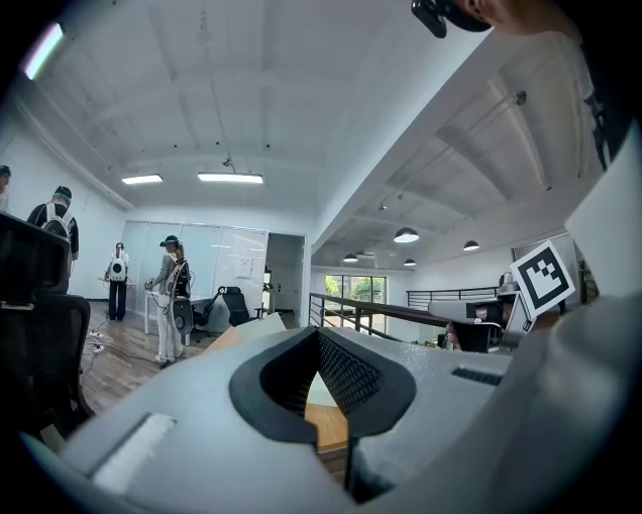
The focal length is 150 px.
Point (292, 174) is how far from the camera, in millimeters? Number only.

3113

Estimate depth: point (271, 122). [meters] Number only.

1.934

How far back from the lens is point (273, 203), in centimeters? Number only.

348.6

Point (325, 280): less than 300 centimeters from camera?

no

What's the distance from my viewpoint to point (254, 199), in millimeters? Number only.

3379

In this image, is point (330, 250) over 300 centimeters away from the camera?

yes

